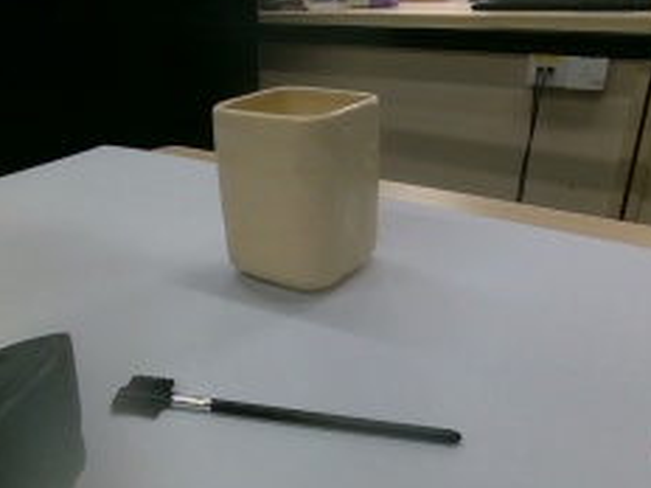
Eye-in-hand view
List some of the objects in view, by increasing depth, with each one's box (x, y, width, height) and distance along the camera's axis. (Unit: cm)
1. black brush: [112, 376, 348, 70], 29.5 cm
2. beige cup: [213, 87, 166, 202], 34.1 cm
3. white power socket: [528, 53, 81, 40], 138.9 cm

